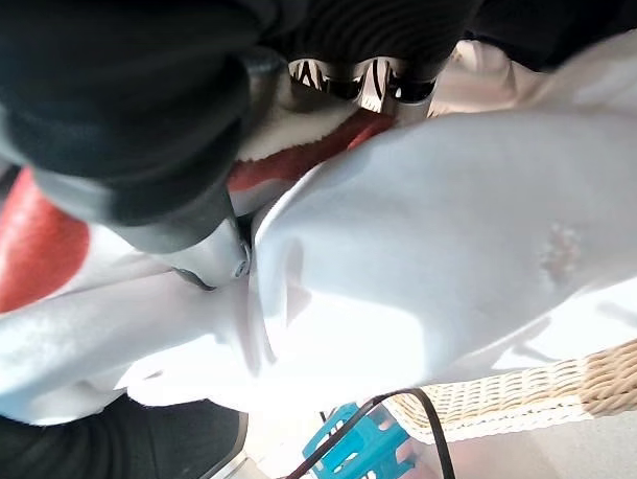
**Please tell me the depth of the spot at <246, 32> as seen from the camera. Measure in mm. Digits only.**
51

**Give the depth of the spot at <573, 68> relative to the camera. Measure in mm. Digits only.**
120

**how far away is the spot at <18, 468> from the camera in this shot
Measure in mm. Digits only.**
103

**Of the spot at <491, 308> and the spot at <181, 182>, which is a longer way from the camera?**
spot at <491, 308>

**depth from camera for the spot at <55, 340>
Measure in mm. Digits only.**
80

